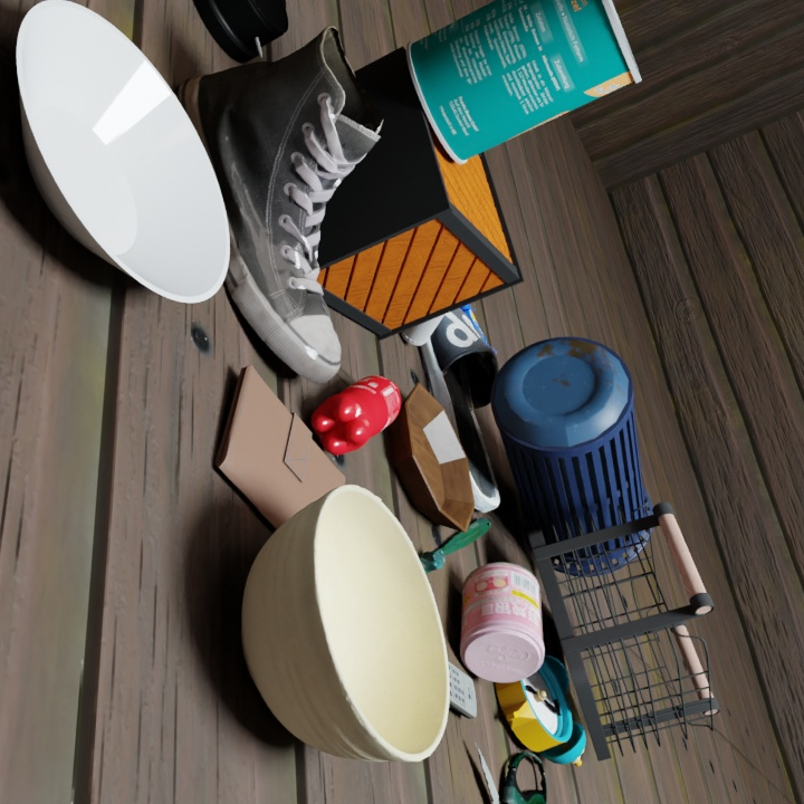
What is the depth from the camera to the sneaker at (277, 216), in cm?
70.7
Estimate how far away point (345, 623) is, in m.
0.528
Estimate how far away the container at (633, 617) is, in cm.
97.7
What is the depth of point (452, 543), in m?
0.889
